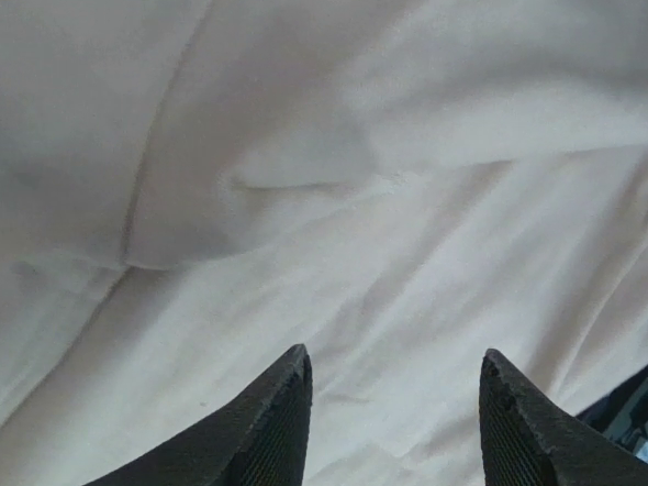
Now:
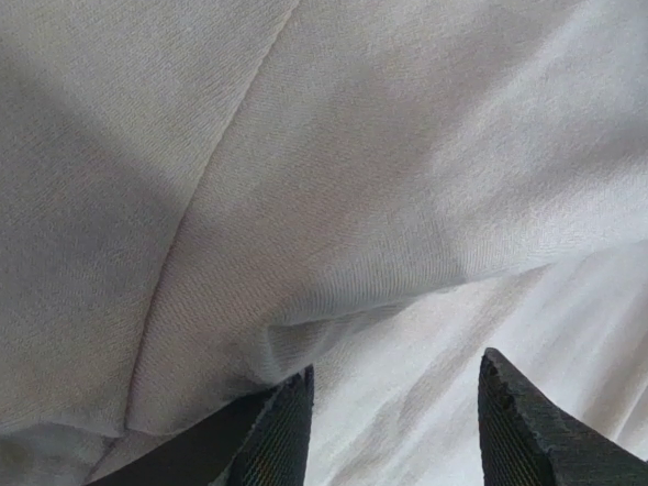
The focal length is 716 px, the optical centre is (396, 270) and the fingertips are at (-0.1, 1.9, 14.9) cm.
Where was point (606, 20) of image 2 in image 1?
out of view
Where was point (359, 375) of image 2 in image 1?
[318, 263]
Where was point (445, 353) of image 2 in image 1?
[398, 258]
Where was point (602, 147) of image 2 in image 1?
[509, 65]
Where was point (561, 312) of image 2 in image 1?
[508, 236]
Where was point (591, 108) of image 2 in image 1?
[500, 34]
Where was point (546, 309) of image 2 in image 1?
[491, 228]
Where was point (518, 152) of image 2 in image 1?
[433, 63]
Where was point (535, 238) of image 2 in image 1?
[451, 132]
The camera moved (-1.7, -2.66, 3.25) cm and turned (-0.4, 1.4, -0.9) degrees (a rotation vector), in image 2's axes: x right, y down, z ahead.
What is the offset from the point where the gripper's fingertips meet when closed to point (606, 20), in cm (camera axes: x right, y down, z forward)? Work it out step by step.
Same point in image 1: out of view, so can't triangulate
Estimated depth ≈ 14.8 cm
Right of the camera = (x - centre x) * depth / focal length = (606 - 396) * 14.8 / 716 = 4.3 cm
Down from the camera = (y - centre y) * depth / focal length = (20 - 270) * 14.8 / 716 = -5.2 cm
From the fingertips = (right, down, depth) - fingertips = (4.3, -5.2, 14.8) - (-0.1, 1.9, 14.9) = (4.4, -7.1, -0.1) cm
Between the fingers? no
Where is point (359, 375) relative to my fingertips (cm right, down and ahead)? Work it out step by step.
Same point in image 1: (318, 263)
Lens distortion: small
Corrected for the turn = (318, 263) rotated by (0.4, -1.4, 0.9) degrees = (300, 257)
Parallax in y = 257 - 375 = -118 px
Pixels from centre = 257 - 270 = -13 px
Depth = (focal length * move down - pixels from centre * move ahead) / parallax = (716 * (-2.66) - (-13) * 3.25) / (-118) = (-1904.56 - (-42.25)) / (-118) = -1862.31 / (-118) = 15.8 cm
Right of the camera = (x - centre x) * depth / focal length = (359 - 396) * 15.8 / 716 = -0.8 cm
Down from the camera = (y - centre y) * depth / focal length = (375 - 270) * 15.8 / 716 = 2.3 cm
From the fingertips = (right, down, depth) - fingertips = (-0.8, 2.3, 15.8) - (-0.1, 1.9, 14.9) = (-0.7, 0.4, 0.9) cm
Between the fingers? yes
